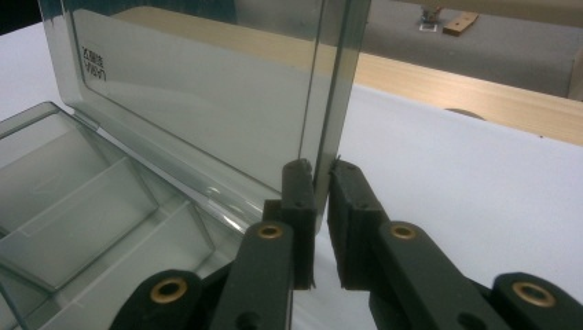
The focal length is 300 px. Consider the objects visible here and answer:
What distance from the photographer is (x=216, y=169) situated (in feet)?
0.461

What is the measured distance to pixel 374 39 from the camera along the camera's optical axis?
1.820 metres

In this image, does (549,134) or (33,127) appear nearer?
(33,127)

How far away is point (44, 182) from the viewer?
0.543 ft

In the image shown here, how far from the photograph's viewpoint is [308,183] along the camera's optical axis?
0.088m

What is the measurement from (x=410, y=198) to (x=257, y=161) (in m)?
0.097

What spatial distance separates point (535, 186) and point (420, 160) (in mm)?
64

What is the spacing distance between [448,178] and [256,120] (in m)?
0.129

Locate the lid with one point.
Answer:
(329, 83)

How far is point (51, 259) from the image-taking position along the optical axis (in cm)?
13.7

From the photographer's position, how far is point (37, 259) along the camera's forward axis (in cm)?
13.2

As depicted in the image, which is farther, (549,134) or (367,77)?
(367,77)

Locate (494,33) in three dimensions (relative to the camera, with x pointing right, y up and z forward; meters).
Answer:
(1.231, 0.800, 1.785)

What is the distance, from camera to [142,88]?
16.4cm

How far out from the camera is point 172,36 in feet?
0.430

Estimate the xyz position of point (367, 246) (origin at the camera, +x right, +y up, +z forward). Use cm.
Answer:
(2.0, -2.0, 7.5)

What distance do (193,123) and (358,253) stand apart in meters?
0.104

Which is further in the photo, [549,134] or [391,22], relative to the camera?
[391,22]
